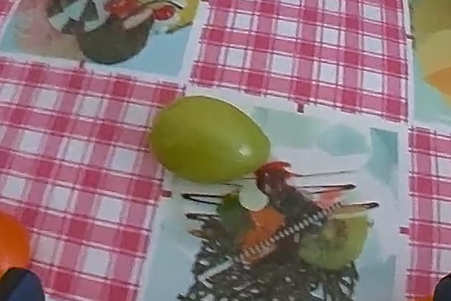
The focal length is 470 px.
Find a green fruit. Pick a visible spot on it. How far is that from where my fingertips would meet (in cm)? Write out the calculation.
Where the fingertips would meet: pixel (233, 255), depth: about 13.1 cm
Green fruit: pixel (202, 139), depth: about 20.0 cm
Forward = object depth - fingertip depth = 20.0 - 13.1 = 6.9 cm
Right of the fingertips: about -1.3 cm
Down from the fingertips: about -3.2 cm
Straight-line distance = sqrt(forward^2 + right^2 + down^2) = sqrt(6.9^2 + (-1.3)^2 + (-3.2)^2) = 7.7 cm
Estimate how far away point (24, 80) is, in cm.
24.4
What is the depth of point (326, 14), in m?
0.276
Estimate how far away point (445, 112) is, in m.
0.250
